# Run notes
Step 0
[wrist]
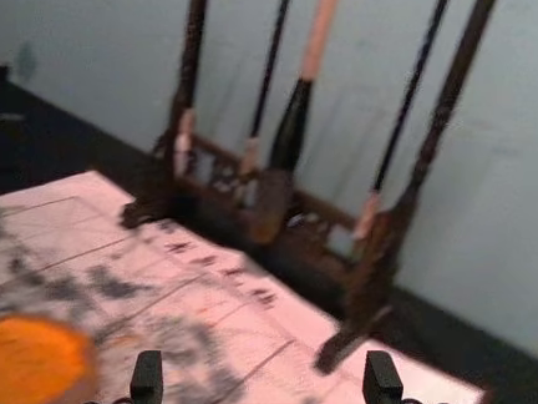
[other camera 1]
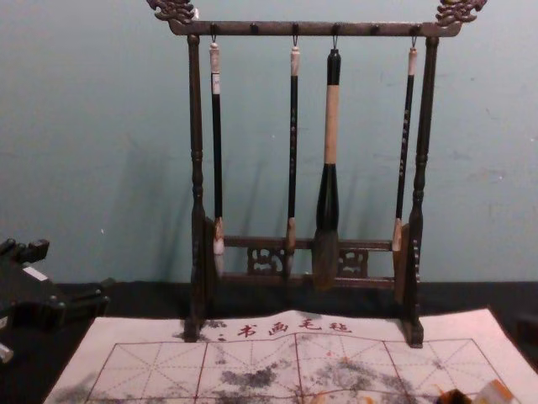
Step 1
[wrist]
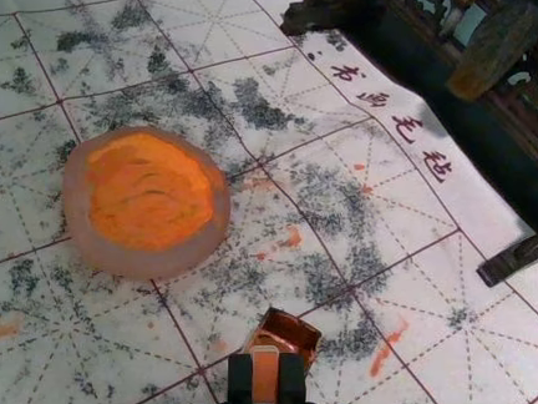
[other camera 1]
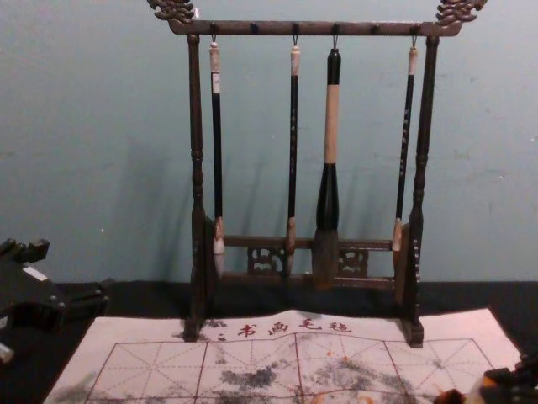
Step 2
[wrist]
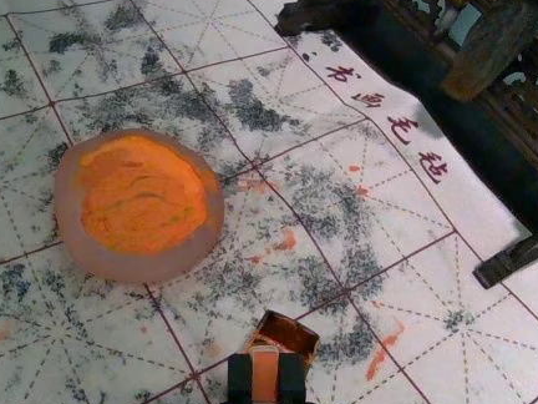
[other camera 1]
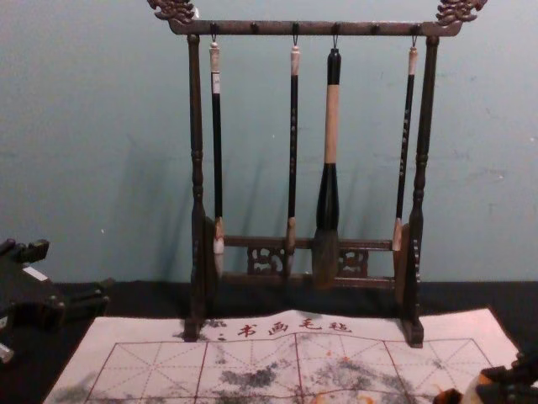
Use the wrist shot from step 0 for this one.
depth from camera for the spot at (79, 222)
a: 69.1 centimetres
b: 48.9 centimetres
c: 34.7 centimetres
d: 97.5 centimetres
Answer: b
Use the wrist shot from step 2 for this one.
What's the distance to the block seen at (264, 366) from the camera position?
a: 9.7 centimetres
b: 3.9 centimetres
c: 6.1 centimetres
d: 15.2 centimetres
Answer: d
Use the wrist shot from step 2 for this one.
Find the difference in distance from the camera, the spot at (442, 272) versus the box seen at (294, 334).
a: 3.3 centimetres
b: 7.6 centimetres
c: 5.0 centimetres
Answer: b
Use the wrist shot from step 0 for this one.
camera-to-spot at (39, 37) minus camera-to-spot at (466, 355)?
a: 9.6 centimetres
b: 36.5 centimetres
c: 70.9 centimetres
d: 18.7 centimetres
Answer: b
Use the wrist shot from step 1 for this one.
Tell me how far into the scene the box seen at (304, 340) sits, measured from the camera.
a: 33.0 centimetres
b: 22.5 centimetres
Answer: b
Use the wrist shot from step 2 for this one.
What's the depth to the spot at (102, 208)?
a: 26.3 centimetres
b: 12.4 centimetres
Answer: a
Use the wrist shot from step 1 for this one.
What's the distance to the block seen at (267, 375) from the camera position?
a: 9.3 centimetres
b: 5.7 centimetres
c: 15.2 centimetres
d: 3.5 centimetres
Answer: c
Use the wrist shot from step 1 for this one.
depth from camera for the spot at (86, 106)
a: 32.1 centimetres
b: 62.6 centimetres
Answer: a
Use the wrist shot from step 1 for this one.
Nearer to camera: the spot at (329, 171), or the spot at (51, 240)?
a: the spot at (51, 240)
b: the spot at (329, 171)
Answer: a
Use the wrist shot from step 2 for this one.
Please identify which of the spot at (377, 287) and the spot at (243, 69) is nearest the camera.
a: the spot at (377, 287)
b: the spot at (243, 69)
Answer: a
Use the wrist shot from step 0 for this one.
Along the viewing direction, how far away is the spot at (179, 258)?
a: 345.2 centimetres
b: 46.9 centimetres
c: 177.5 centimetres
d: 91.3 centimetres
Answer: b
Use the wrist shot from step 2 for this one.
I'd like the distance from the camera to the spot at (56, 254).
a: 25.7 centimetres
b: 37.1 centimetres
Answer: a
